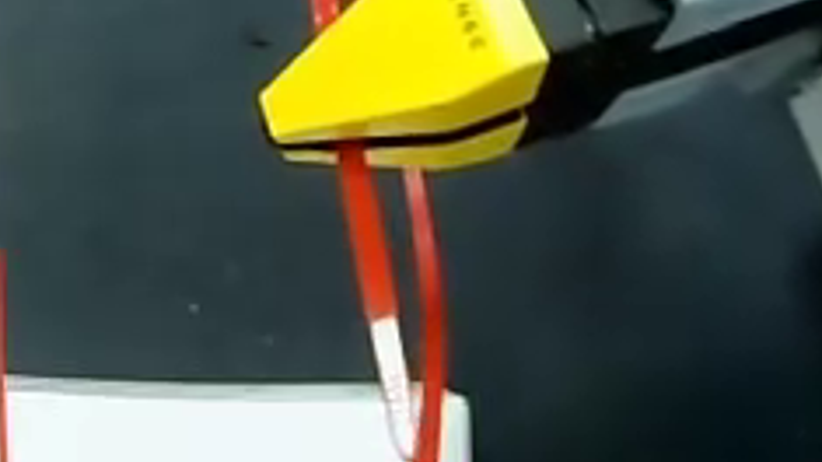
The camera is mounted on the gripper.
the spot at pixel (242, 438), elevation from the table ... 10.9 centimetres
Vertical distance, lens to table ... 42.6 centimetres
